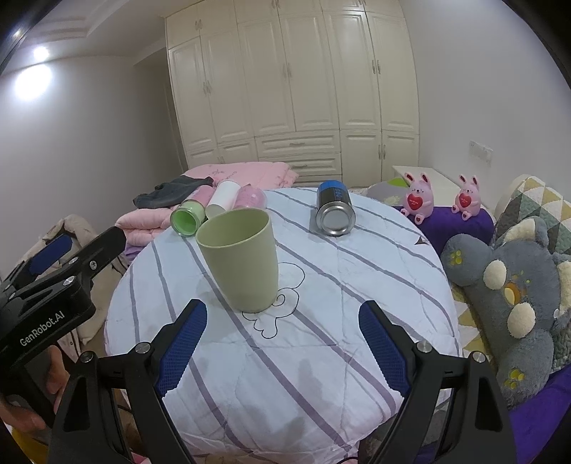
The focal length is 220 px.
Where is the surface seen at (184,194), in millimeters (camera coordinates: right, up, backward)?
(-498, 259, -1041)

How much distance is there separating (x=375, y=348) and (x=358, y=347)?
0.384 ft

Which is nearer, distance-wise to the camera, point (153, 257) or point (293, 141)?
point (153, 257)

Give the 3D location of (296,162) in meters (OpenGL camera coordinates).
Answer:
(0.138, 0.770, -1.982)

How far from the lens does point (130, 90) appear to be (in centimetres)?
196.7

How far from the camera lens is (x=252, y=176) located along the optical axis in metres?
1.31

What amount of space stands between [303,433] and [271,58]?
2.22m

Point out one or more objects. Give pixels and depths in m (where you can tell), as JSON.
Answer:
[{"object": "blue-and-black can", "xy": [334, 209], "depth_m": 0.332}, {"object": "grey plush toy", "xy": [507, 296]}, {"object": "round desk", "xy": [321, 339], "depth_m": 0.202}]

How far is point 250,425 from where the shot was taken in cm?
13.5

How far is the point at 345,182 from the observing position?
2.01 meters

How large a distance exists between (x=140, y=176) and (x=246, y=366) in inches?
128.34

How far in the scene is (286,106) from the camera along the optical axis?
169.1 cm

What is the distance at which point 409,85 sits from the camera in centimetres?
134.1

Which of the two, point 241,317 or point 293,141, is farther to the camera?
point 293,141

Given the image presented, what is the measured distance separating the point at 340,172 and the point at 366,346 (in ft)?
6.56

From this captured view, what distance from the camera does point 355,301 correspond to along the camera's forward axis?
0.776 ft

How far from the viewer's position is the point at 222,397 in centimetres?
15.8

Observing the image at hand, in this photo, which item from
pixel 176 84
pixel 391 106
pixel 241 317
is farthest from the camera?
pixel 176 84
